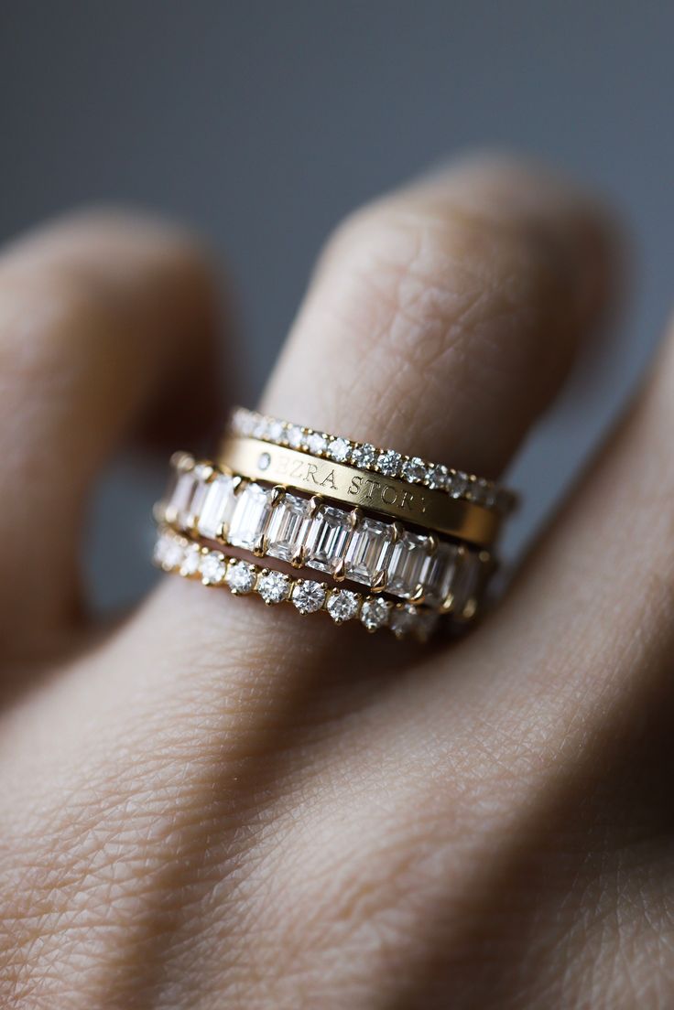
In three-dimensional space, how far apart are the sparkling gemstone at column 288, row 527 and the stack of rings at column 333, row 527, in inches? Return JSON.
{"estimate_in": 0.1}

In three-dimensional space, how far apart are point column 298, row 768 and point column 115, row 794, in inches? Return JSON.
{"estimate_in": 0.5}

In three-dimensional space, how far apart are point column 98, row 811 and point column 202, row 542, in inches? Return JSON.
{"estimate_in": 0.8}

